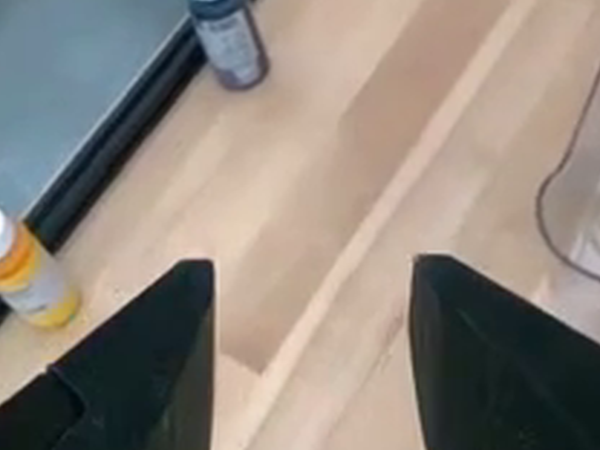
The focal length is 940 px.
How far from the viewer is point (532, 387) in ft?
0.259

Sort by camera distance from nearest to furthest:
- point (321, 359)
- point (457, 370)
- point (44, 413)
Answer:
point (44, 413), point (457, 370), point (321, 359)

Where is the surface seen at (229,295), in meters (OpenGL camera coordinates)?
(-0.039, -0.038, -0.509)

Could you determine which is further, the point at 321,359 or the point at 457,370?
the point at 321,359

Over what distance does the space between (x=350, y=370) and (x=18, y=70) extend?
1475 millimetres

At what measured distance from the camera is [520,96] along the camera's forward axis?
53.8 cm

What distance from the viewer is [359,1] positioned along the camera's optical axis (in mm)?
589

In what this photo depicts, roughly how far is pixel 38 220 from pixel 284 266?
0.146 metres

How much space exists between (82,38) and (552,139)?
143.9cm

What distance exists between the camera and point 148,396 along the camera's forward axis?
7.9cm

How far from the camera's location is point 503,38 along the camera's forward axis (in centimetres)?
55.8

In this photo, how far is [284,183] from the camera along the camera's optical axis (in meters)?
0.536

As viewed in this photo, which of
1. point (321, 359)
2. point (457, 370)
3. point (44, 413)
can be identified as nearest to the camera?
point (44, 413)

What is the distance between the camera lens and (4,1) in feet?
6.194

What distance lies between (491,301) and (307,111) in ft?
1.521

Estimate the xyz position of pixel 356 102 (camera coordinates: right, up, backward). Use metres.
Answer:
(0.032, 0.073, -0.554)

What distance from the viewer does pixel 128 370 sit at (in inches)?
3.28

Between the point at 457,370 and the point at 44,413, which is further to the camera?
the point at 457,370

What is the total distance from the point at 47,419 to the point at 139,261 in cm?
46.5

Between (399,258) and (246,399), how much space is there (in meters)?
0.109

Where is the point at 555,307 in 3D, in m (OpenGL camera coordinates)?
(0.124, -0.039, -0.479)

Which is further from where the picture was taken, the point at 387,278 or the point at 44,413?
the point at 387,278

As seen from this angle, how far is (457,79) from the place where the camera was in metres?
0.550
